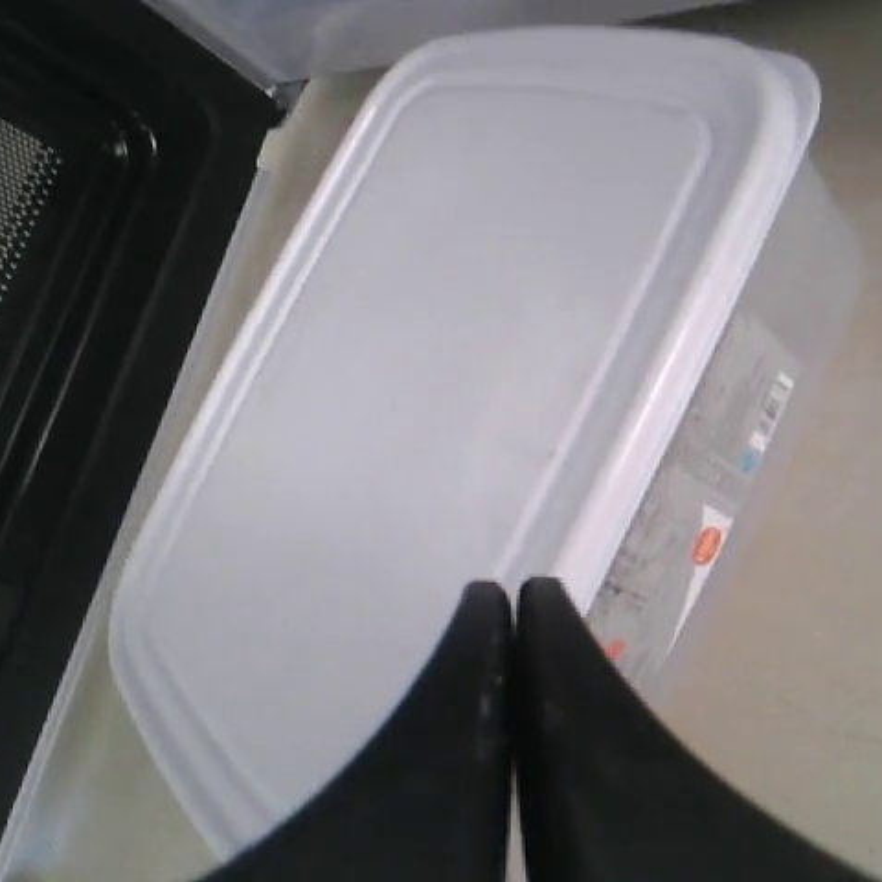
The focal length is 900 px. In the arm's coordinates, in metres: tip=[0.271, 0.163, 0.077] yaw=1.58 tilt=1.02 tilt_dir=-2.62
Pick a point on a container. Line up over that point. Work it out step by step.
Container: pixel (462, 386)
Spot straight below the gripper: (788, 727)
Gap right in the image: about -0.036 m
Gap up in the image: about 0.063 m
Image right, in the arm's axes = (cos(yaw), sin(yaw)) = (cos(1.58), sin(1.58)) = (-0.009, 1.000)
Image up, in the arm's axes = (-sin(yaw), cos(yaw)) = (-1.000, -0.009)
Move = gap right * image right + gap up * image up = -0.036 * (-0.009, 1.000) + 0.063 * (-1.000, -0.009) = (-0.063, -0.037) m
Target = tip + move = (0.271, 0.163) + (-0.063, -0.037) = (0.208, 0.126) m
Length of the move = sqrt((-0.063)^2 + (-0.037)^2) = 0.073 m
Lined up before the move (within 0.02 m)? 0.073 >= 0.02, so no
